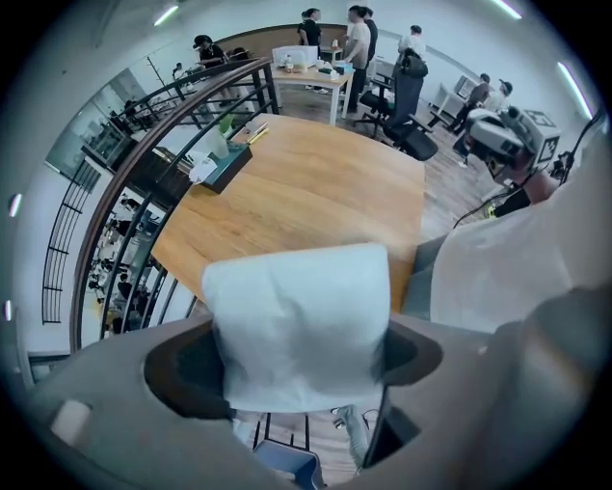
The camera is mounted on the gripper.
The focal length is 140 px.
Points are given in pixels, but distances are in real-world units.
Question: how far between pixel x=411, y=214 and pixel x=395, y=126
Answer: Just about 1344 mm.

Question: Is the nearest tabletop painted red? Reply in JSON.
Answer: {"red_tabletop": false}

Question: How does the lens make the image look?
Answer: Curved, with dark corners

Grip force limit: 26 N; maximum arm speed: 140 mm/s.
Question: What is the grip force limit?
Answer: 26 N

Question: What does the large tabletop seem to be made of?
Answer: Wood

